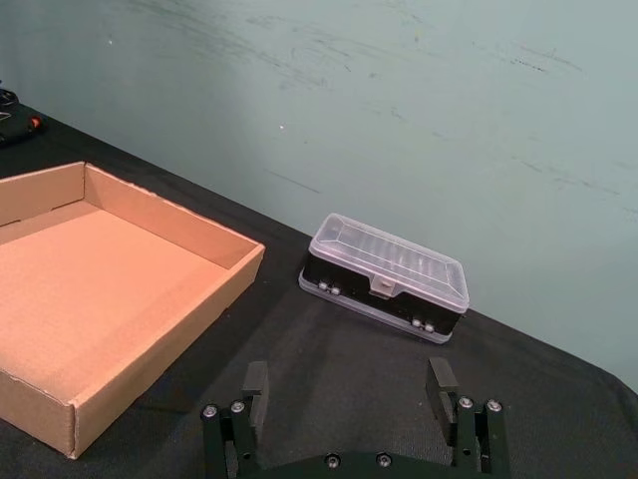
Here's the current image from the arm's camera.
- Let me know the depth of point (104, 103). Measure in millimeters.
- It's about 841 mm away.
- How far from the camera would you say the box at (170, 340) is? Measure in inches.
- Estimated at 9.5 in.
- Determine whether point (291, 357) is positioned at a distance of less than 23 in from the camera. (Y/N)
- Y
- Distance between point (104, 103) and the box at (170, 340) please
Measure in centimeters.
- Best guess: 79.2 cm.
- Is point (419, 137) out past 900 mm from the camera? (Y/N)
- N
